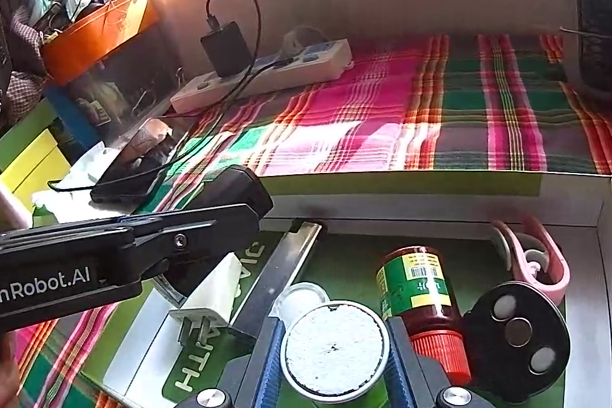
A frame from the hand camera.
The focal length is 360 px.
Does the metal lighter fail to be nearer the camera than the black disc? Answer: yes
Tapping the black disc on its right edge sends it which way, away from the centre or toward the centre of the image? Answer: toward the centre
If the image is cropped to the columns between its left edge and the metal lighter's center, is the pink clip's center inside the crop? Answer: no
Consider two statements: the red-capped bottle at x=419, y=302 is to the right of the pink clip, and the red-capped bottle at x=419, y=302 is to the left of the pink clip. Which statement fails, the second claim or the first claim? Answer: the first claim
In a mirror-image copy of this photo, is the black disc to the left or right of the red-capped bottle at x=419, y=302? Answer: left
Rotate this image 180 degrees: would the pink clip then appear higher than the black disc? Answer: no
